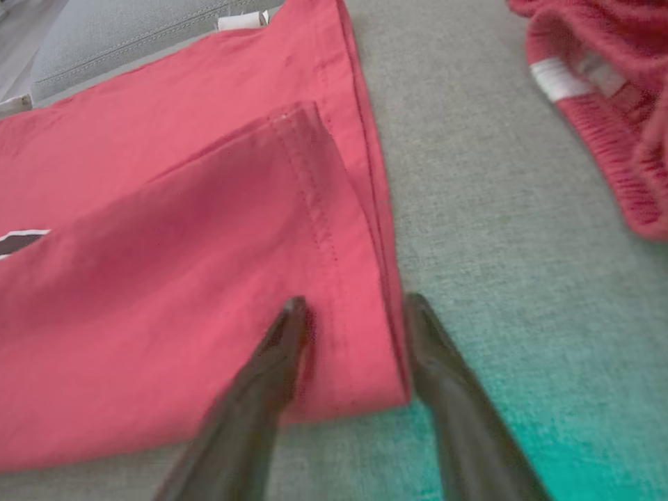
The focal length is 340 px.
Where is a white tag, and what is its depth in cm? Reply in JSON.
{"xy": [559, 82], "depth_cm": 11.9}
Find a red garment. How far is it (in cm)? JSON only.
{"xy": [212, 211], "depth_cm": 11.0}
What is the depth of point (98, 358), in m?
0.113
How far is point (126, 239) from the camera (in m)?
0.109
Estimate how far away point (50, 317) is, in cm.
11.9
